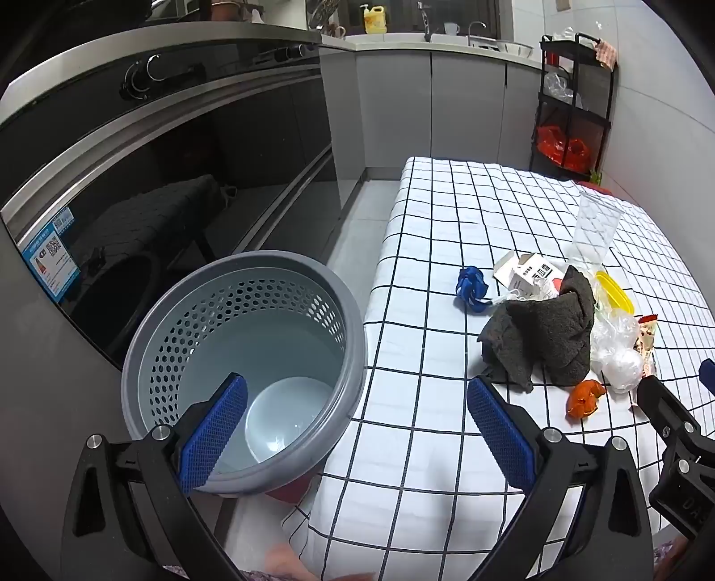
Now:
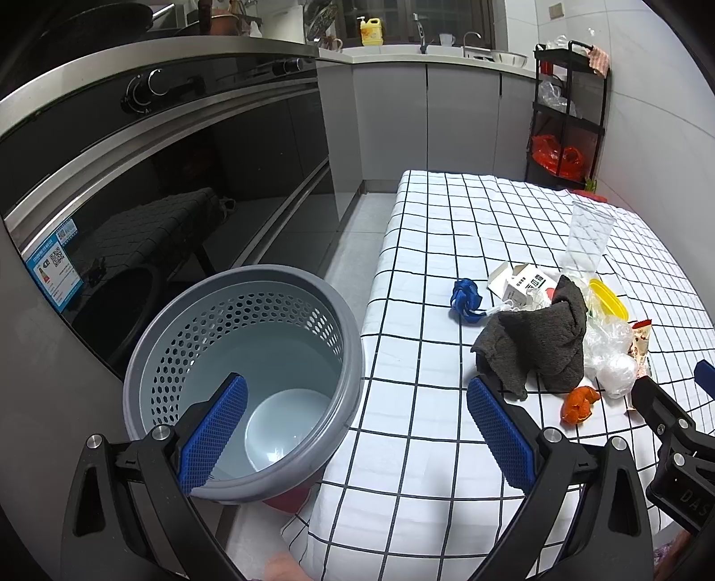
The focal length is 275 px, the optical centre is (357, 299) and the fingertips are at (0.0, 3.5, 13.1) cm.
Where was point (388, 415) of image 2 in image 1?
[391, 406]
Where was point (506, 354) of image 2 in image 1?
[513, 344]
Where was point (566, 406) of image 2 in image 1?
[572, 400]
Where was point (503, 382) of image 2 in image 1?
[509, 373]
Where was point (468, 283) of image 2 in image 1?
[473, 271]
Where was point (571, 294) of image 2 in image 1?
[580, 285]
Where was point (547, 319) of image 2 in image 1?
[555, 310]
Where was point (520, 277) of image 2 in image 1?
[526, 266]
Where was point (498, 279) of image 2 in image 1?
[504, 267]
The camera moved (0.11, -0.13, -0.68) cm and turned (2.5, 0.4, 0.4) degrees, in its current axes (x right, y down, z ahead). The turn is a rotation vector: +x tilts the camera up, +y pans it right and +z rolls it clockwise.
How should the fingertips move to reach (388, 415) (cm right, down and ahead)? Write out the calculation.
Same point in image 1: (391, 406)
Lens distortion: small
Without the rotation = (391, 406) rotated by (-2.5, -0.4, -0.4) degrees = (390, 420)
Parallax in y = 420 - 415 = 5 px, too small to triangulate
Estimated depth ~ 20.4 cm
Right of the camera ~ 2.5 cm
Down from the camera ~ 9.3 cm
Offset = (right, down, depth) - fingertips = (2.5, 9.3, 20.4) - (0.0, 3.5, 13.1) = (2.5, 5.8, 7.3) cm
Between the fingers? no
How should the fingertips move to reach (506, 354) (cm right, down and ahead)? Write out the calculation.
Same point in image 1: (513, 344)
Lens distortion: too large to triangulate
Estimated depth ~ 19.9 cm
Right of the camera ~ 12.3 cm
Down from the camera ~ 4.5 cm
Offset = (right, down, depth) - fingertips = (12.3, 4.5, 19.9) - (0.0, 3.5, 13.1) = (12.3, 1.0, 6.8) cm
Between the fingers? no
